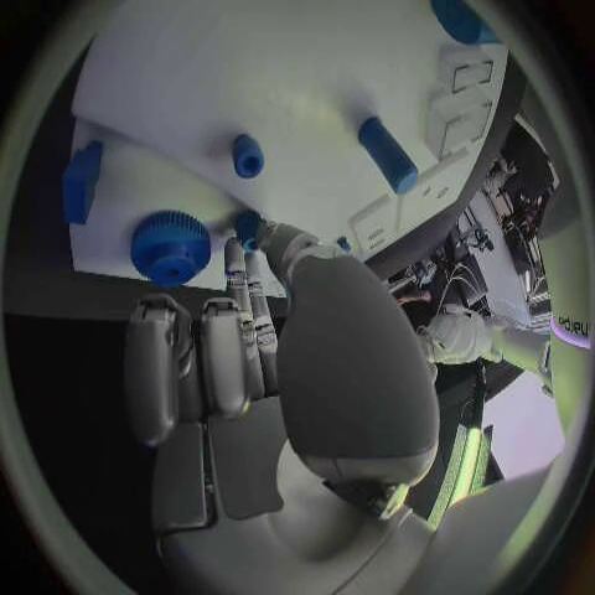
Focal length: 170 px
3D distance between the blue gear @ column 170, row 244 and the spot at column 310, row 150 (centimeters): 10.1
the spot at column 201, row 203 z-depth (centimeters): 9.3
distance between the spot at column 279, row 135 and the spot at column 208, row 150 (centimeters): 3.5
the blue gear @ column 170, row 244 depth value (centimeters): 9.3
